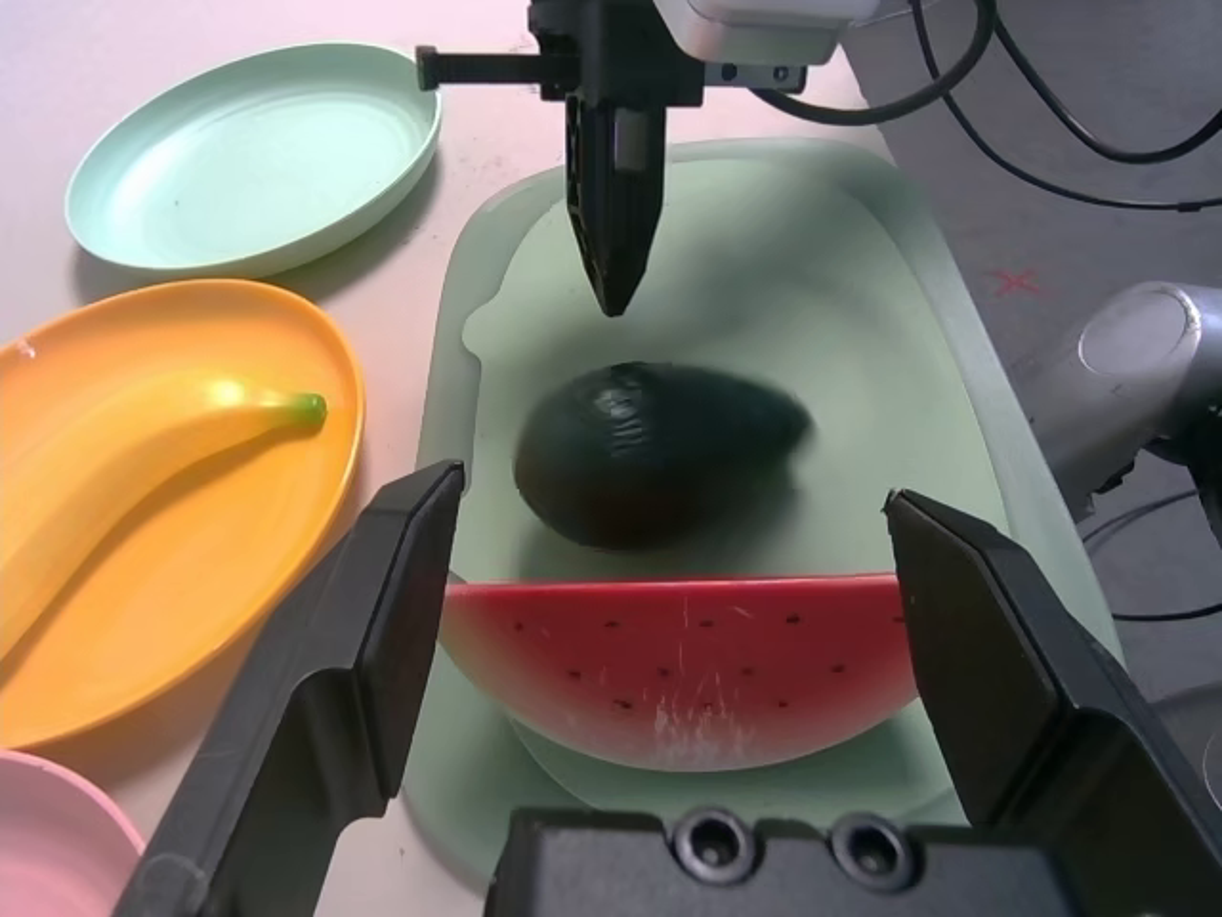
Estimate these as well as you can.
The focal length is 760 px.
Let me know the depth of the dark green avocado @ (650, 447). Answer in mm. Roughly is fine. Tell me briefly. Answer: Estimated at 228 mm.
From this photo, how wide is the dark green avocado @ (650, 447), in mm? Roughly is fine. Tell me briefly. Answer: Close to 59 mm.
What's the distance to the watermelon wedge @ (697, 660) from the camera position, in mm? Roughly is fine. Tell me briefly. Answer: Its depth is about 151 mm.
How long would the dark green avocado @ (650, 447) be if I held it up to a ruler, in mm? Roughly is fine. Tell me briefly. Answer: Probably 90 mm.
What's the straight distance from the watermelon wedge @ (697, 660) over to the dark green avocado @ (650, 447), in mm? Roughly is fine. Tell me briefly. Answer: About 89 mm.
